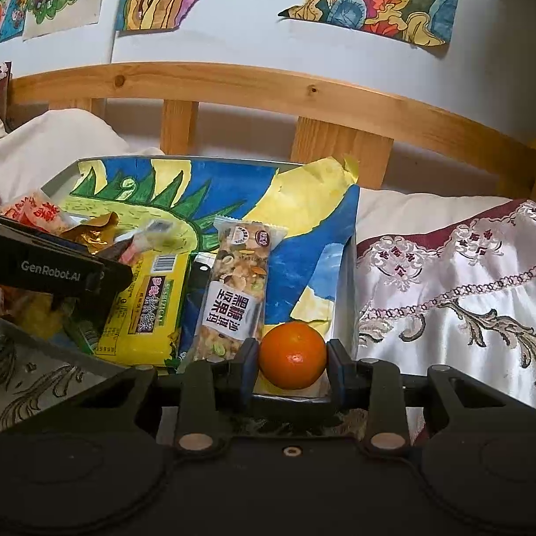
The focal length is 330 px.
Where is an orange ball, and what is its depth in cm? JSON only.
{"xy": [292, 350], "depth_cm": 13.0}
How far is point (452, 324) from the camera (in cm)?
18.6
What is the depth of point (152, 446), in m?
0.05
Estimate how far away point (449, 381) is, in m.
0.08
